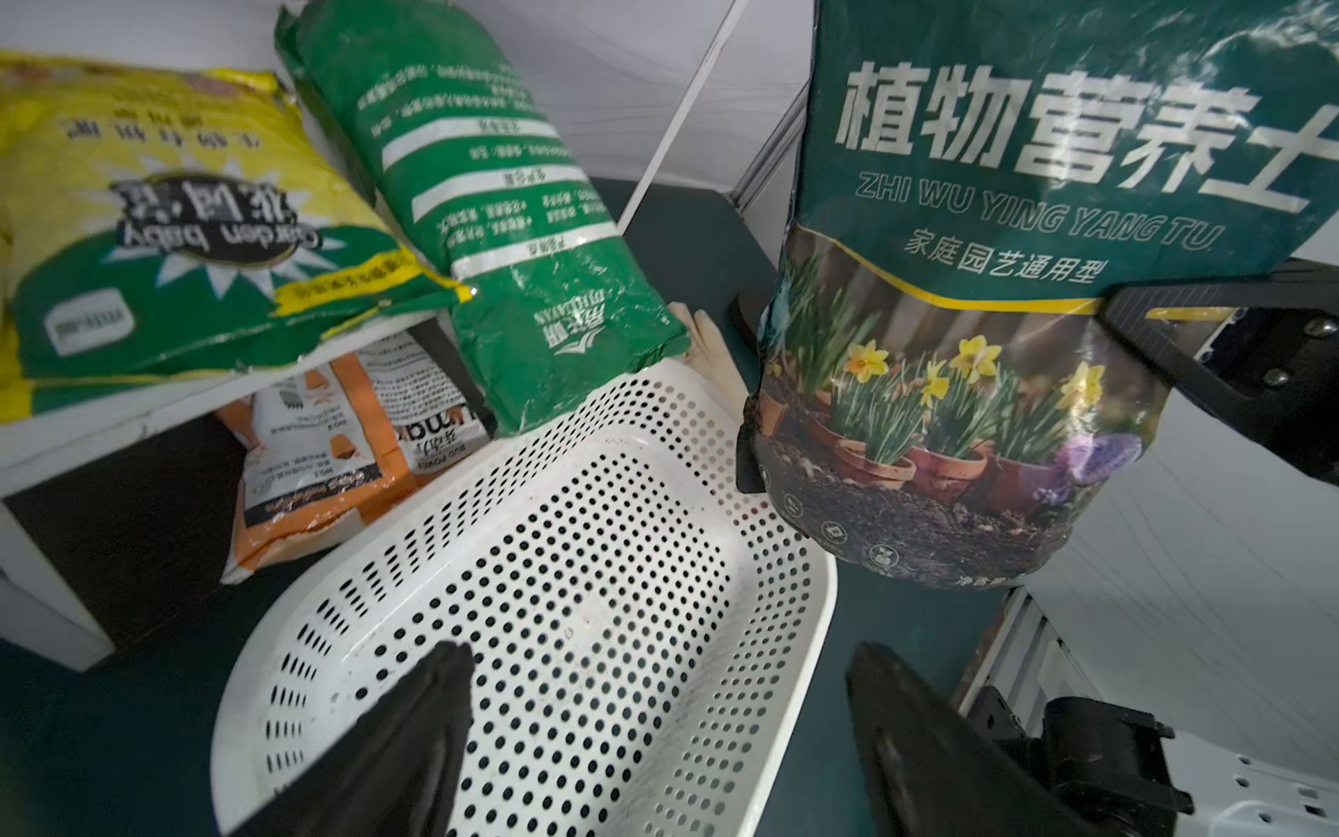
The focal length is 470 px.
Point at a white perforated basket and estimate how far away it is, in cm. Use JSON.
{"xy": [634, 597], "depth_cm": 36.9}
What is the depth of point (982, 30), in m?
0.155
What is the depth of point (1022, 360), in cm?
19.2
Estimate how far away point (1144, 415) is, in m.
0.192
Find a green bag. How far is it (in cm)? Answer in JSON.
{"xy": [406, 79], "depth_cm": 18.8}
